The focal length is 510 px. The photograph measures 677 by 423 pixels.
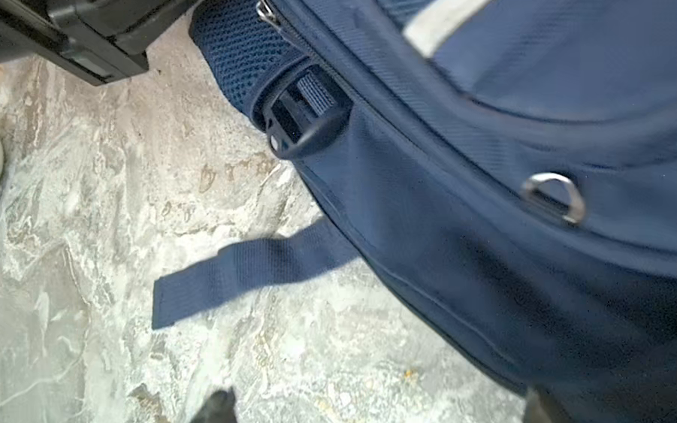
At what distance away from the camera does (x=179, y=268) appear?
295 millimetres

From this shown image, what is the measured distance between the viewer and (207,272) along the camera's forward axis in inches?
10.94

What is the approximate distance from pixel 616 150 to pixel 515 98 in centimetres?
2.3

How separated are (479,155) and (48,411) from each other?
314 mm

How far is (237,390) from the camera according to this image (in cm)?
24.9

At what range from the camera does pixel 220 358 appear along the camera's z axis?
0.854 feet

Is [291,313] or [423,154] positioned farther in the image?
[291,313]

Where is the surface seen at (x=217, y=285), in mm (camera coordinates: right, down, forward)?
(-61, 33, 272)

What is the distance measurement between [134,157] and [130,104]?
0.156ft

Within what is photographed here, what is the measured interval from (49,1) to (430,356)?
0.611ft

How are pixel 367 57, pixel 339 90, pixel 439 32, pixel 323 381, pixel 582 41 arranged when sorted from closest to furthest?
pixel 582 41 → pixel 439 32 → pixel 367 57 → pixel 339 90 → pixel 323 381

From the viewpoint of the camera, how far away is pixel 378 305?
21.6 cm

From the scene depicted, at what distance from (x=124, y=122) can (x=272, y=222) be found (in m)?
0.17

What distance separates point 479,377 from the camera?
18.6cm

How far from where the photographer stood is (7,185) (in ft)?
1.47

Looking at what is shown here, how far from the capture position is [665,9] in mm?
87

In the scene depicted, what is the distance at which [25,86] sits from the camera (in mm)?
492

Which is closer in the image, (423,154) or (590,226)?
(590,226)

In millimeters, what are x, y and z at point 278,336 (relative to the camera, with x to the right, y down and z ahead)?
(-26, 50, 243)

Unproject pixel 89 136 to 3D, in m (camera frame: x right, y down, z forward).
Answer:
(-0.187, -0.056, 0.394)

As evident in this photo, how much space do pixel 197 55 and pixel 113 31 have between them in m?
0.14

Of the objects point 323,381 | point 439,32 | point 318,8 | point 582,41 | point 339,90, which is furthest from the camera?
point 323,381

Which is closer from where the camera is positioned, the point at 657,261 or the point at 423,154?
the point at 657,261
